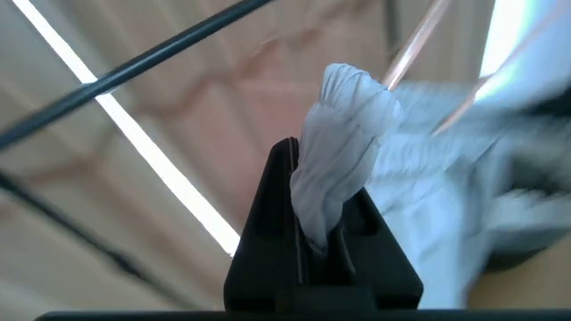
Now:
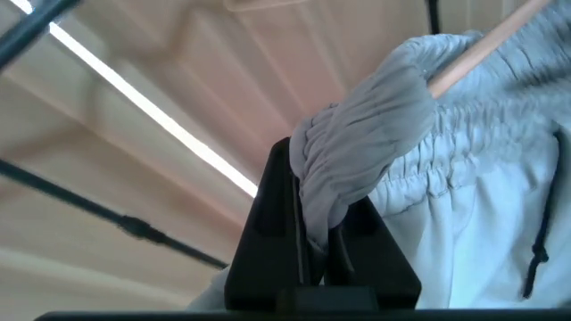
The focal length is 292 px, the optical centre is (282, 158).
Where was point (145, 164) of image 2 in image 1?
[137, 203]
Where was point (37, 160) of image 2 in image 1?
[44, 189]
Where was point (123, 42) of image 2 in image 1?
[149, 99]
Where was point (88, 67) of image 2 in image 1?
[116, 116]
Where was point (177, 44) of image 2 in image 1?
[192, 105]
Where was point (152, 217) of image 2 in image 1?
[132, 254]
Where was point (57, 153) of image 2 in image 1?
[63, 184]
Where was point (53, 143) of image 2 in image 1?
[62, 174]
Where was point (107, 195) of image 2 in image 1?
[97, 228]
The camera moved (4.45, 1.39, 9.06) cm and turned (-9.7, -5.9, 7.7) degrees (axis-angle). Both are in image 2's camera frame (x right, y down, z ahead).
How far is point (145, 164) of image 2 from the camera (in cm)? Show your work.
Same point in image 1: (137, 203)
Lens distortion: small
Corrected for the turn = (137, 203) rotated by (9.7, 5.9, -7.7) degrees = (178, 168)
Shift in x = 178 − 145 = 33 px
Pixels from centre = 178 − 282 = -104 px
Depth = (focal length × move right − pixels from centre × move ahead) ÷ shift = (292 × 4.45 − (-104) × 9.06) ÷ 33 = (1299.4 − (-942.24)) ÷ 33 = 2241.64 ÷ 33 = 67.9 cm
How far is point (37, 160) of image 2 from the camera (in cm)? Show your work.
Same point in image 1: (44, 189)
Lens distortion: small
Corrected for the turn = (44, 189) rotated by (9.7, 5.9, -7.7) degrees = (95, 166)
Shift in x = 95 − 37 = 58 px
Pixels from centre = 95 − 282 = -187 px
Depth = (focal length × move right − pixels from centre × move ahead) ÷ shift = (292 × 4.45 − (-187) × 9.06) ÷ 58 = (1299.4 − (-1694.22)) ÷ 58 = 2993.62 ÷ 58 = 51.6 cm
